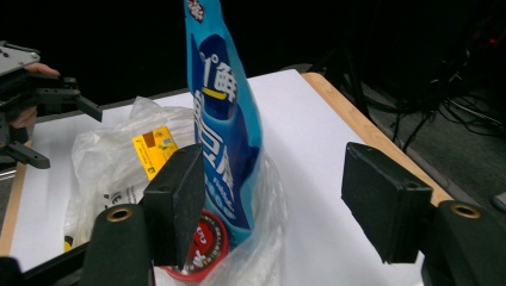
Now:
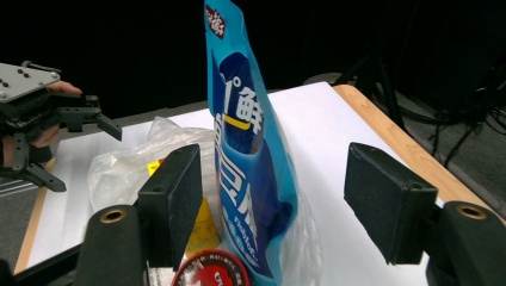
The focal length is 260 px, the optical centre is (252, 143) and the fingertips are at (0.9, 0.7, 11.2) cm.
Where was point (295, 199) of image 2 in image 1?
[261, 143]
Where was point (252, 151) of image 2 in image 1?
[228, 118]
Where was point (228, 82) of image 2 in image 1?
[207, 59]
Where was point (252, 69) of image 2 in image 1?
[228, 48]
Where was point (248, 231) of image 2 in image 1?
[226, 187]
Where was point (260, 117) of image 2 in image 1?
[235, 87]
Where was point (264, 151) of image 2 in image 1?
[238, 114]
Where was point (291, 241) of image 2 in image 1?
[261, 194]
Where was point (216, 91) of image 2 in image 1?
[195, 68]
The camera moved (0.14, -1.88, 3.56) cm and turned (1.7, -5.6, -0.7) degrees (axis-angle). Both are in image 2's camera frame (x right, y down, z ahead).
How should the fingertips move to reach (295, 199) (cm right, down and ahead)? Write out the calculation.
Match in image 1: (261, 143)
Lens distortion: small
With the camera's turn undone = (261, 143) rotated by (-1.7, 5.6, 0.7) degrees = (287, 151)
Parallax in y = 151 − 199 = -48 px
Pixels from centre = 151 − 143 = 8 px
Depth = (focal length × move down − pixels from centre × move ahead) ÷ parallax = (260 × (-1.88) − 8 × 3.56) ÷ (-48) = (-488.8 − 28.48) ÷ (-48) = -517.28 ÷ (-48) = 10.8 cm
Right of the camera = (x − centre x) × depth ÷ focal length = (295 − 252) × 10.8 ÷ 260 = 1.8 cm
Down from the camera = (y − centre y) × depth ÷ focal length = (199 − 143) × 10.8 ÷ 260 = 2.3 cm
Offset = (right, down, depth) − fingertips = (1.8, 2.3, 10.8) − (0.9, 0.7, 11.2) = (0.9, 1.6, -0.4) cm
Would closing now pinch that exact spot? maybe
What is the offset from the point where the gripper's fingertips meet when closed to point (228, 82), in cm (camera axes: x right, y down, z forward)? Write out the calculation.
Match in image 1: (207, 59)
Lens distortion: small
With the camera's turn undone = (207, 59) rotated by (-1.7, 5.6, 0.7) degrees = (234, 68)
Parallax in y = 68 − 82 = -14 px
Pixels from centre = 68 − 143 = -75 px
Depth = (focal length × move down − pixels from centre × move ahead) ÷ parallax = (260 × (-1.88) − (-75) × 3.56) ÷ (-14) = (-488.8 − (-267)) ÷ (-14) = -221.8 ÷ (-14) = 15.8 cm
Right of the camera = (x − centre x) × depth ÷ focal length = (228 − 252) × 15.8 ÷ 260 = -1.5 cm
Down from the camera = (y − centre y) × depth ÷ focal length = (82 − 143) × 15.8 ÷ 260 = -3.7 cm
Offset = (right, down, depth) − fingertips = (-1.5, -3.7, 15.8) − (0.9, 0.7, 11.2) = (-2.4, -4.4, 4.6) cm
Would closing now pinch that exact spot? no
